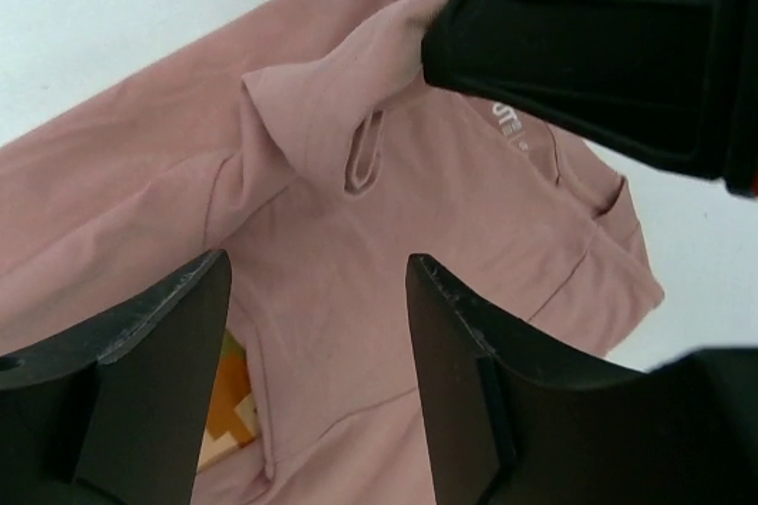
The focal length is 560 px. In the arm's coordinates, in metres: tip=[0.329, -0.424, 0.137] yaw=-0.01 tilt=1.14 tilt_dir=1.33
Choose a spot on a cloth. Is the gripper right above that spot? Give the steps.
Cloth: at (127, 185)
Where the gripper would land: (218, 283)
Error right in the picture ≈ -0.040 m
Error up in the picture ≈ 0.039 m
Picture right, in the arm's axes = (cos(yaw), sin(yaw)) = (cos(-0.01), sin(-0.01)) = (1.000, -0.010)
Picture up, in the arm's axes = (-sin(yaw), cos(yaw)) = (0.010, 1.000)
Move = error right × picture right + error up × picture up = -0.040 × (1.000, -0.010) + 0.039 × (0.010, 1.000) = (-0.040, 0.039) m
Goal = tip + move = (0.329, -0.424) + (-0.040, 0.039) = (0.289, -0.385) m
Distance to move = √((-0.040)² + 0.039²) = 0.056 m
Lined up (within 0.02 m)? 0.056 ≥ 0.02, so no
